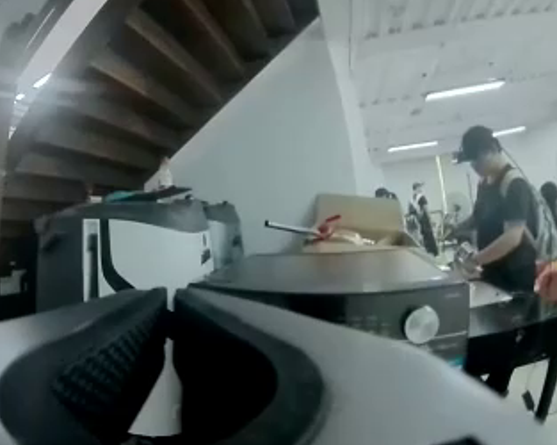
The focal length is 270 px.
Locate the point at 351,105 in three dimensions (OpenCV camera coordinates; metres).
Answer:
(0.721, -1.025, 2.436)

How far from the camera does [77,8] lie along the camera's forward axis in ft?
2.829

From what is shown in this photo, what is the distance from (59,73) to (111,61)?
292 millimetres

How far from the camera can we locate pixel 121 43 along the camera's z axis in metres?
1.029

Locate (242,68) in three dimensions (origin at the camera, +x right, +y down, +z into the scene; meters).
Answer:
(-0.222, -1.225, 1.947)

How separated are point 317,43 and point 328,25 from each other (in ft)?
0.582

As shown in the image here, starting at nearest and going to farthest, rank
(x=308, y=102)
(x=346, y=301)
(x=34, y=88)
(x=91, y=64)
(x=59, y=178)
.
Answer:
1. (x=346, y=301)
2. (x=91, y=64)
3. (x=34, y=88)
4. (x=59, y=178)
5. (x=308, y=102)

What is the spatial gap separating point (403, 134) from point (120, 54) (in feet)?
16.024

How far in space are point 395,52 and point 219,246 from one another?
2.848 m

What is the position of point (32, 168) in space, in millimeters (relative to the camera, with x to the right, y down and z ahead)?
(-1485, -263, 1175)

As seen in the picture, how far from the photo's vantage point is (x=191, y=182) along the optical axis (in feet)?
7.221

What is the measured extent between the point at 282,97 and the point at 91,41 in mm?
1558

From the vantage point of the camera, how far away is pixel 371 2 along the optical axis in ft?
6.661

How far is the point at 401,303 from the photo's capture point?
0.540m

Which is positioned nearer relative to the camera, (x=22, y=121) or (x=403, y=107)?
(x=22, y=121)

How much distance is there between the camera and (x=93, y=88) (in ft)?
3.697

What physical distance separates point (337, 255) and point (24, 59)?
1.974 metres

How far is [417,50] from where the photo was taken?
2757 mm

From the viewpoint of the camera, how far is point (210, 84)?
181.8 cm

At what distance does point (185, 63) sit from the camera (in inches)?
56.41

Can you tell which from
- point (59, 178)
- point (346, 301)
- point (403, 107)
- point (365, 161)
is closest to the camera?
point (346, 301)
